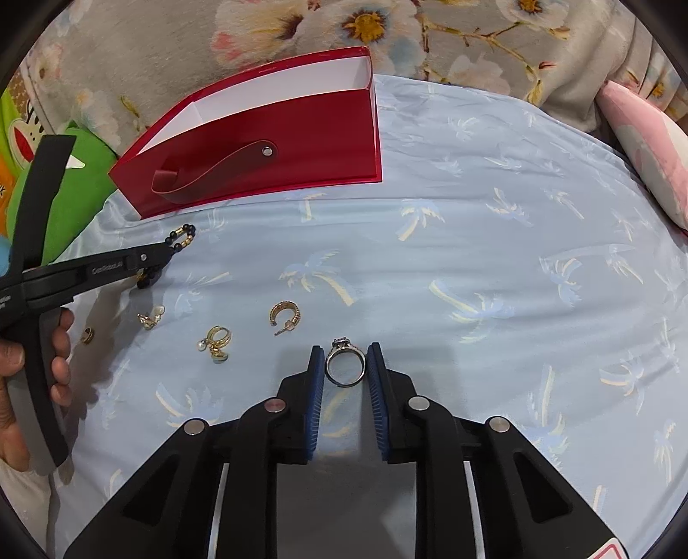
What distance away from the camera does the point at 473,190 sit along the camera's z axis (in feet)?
0.70

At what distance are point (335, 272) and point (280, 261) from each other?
42 millimetres

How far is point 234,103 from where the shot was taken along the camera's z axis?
1.177 ft

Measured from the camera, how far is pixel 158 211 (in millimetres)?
275

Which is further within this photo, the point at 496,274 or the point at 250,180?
the point at 250,180

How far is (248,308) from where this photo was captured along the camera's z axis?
159mm

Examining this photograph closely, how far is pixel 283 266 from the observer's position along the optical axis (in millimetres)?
178

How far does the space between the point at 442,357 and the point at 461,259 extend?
0.237 feet

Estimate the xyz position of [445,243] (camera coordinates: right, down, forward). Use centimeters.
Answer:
(6.9, -3.1, 17.5)

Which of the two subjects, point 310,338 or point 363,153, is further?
point 363,153

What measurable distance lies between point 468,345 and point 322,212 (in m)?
0.15

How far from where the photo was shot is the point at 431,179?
0.23 m

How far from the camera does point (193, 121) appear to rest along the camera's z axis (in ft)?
1.18

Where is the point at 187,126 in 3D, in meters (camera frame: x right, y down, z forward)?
(-0.282, -0.288, 0.345)

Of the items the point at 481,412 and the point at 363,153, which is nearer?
the point at 481,412

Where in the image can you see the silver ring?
(345,365)

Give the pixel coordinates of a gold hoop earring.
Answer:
(284,316)

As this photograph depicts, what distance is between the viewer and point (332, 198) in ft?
0.73

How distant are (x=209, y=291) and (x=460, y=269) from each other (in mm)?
171
